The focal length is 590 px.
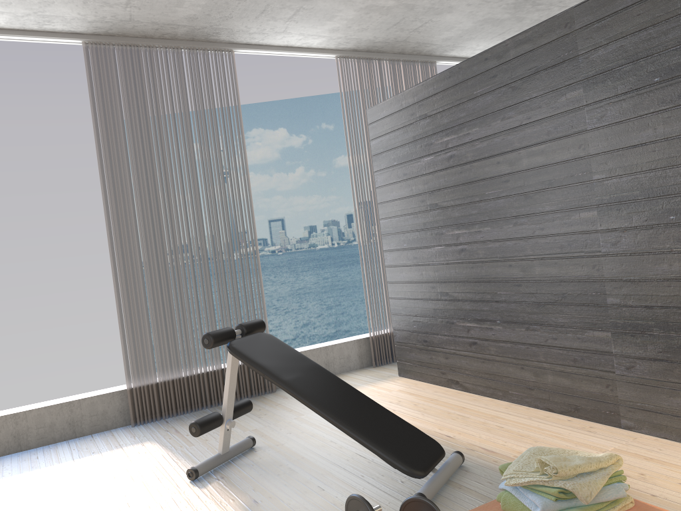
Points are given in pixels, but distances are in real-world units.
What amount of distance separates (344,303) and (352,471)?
31163 millimetres

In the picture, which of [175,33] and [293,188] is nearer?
[175,33]

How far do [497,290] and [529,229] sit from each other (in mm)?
469

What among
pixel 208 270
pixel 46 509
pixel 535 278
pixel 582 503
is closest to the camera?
pixel 582 503

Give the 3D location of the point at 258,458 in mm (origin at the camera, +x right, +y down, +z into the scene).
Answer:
(-447, 1105, 3208)

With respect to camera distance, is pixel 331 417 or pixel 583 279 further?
pixel 583 279

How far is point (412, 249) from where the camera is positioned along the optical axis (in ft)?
14.3

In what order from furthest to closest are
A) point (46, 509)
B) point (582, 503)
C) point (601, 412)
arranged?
point (601, 412) > point (46, 509) > point (582, 503)

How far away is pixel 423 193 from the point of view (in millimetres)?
4182

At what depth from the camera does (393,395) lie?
4.17 metres

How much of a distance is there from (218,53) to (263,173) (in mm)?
29671

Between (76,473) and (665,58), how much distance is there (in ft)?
12.0

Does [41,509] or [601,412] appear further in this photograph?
[601,412]

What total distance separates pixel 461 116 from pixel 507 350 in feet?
4.92

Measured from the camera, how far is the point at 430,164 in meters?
4.07

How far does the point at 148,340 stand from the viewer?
424cm

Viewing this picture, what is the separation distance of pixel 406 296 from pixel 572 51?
2.13m

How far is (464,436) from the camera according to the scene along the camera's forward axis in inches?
124

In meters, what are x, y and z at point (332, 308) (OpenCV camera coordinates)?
(-0.48, 3.05, 33.99)

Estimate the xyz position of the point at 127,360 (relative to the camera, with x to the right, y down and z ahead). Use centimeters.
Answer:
(-152, 75, 419)

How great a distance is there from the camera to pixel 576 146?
9.94ft

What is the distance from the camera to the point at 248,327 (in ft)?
10.3

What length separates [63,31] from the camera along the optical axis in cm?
400
